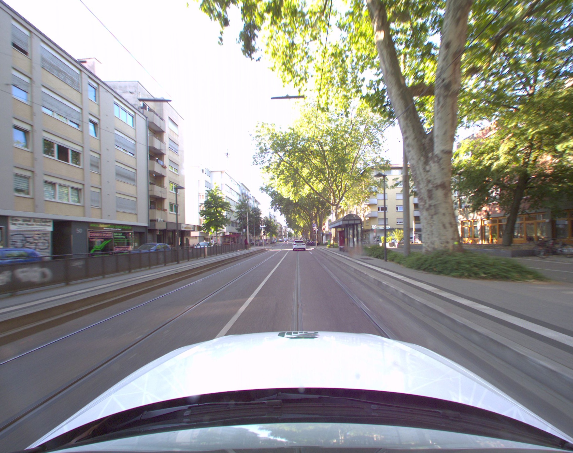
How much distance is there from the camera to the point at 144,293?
7449mm

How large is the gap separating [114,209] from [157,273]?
649 inches

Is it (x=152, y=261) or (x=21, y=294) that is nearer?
(x=21, y=294)

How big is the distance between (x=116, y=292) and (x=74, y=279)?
2.81m

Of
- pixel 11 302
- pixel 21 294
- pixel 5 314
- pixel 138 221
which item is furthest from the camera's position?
pixel 138 221

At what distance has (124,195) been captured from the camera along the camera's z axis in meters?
24.0

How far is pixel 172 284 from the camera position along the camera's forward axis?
8953 mm

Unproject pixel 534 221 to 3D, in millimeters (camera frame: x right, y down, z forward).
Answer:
(23060, -391, 22116)

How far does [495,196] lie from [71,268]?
26553 millimetres

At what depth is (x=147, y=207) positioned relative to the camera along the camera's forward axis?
2716cm

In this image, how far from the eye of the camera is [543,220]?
21.3 m

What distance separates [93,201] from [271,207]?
40.6 m

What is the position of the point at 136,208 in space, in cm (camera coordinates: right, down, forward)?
(-1501, -170, 2552)

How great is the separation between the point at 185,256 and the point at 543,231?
100 feet

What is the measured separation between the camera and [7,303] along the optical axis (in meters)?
5.42

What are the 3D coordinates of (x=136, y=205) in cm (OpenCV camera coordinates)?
(-1501, -207, 2554)

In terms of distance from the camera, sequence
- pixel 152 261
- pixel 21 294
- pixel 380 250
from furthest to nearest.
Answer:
1. pixel 380 250
2. pixel 152 261
3. pixel 21 294

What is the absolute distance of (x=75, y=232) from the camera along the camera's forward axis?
1875 centimetres

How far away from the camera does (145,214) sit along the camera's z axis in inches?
1061

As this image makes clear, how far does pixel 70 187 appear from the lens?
18455mm

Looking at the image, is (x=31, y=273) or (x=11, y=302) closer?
(x=11, y=302)

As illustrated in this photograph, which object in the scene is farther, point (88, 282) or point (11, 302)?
point (88, 282)

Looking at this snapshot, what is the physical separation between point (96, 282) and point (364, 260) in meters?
11.3
